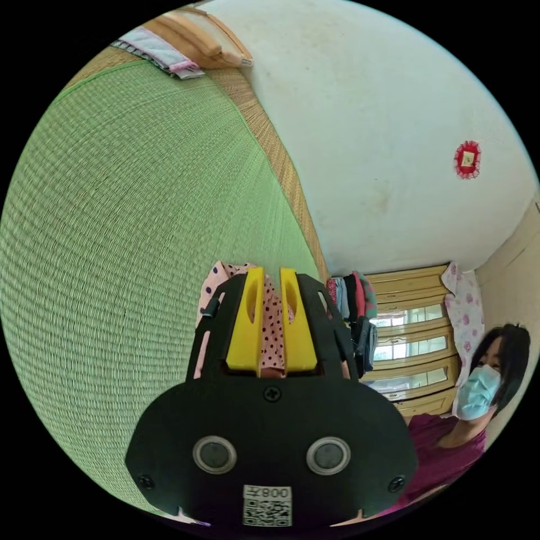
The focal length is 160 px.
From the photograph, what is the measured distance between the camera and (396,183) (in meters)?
0.62

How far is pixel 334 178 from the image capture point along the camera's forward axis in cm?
68.8

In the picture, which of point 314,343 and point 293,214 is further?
point 293,214

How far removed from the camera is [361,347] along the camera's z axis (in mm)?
1054

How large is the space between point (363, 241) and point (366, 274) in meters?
0.77

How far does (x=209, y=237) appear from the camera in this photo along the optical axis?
19.5cm

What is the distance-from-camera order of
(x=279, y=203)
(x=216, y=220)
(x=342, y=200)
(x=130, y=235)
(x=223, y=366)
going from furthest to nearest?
(x=342, y=200) > (x=279, y=203) > (x=216, y=220) > (x=130, y=235) > (x=223, y=366)

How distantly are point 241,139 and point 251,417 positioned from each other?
1.386 feet

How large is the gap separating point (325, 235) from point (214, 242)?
112.3cm

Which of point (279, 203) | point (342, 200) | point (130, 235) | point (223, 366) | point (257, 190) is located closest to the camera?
point (223, 366)

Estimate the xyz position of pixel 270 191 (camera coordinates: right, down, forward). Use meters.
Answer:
(-0.001, -0.228, 0.396)

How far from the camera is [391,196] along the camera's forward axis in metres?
0.71

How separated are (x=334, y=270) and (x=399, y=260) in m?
0.76

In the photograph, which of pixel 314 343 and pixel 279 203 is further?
pixel 279 203

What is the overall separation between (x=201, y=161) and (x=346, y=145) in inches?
26.54

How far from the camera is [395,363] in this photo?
1250 mm

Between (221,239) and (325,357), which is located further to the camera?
(221,239)

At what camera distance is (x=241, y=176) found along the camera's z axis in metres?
0.27

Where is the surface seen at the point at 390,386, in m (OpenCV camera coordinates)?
(1.292, 1.200, 1.167)

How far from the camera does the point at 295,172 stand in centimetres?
66.0

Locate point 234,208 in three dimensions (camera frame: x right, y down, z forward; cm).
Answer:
(-6.1, -11.3, 25.0)

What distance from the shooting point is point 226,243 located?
228 millimetres

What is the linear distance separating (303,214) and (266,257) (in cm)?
51.4
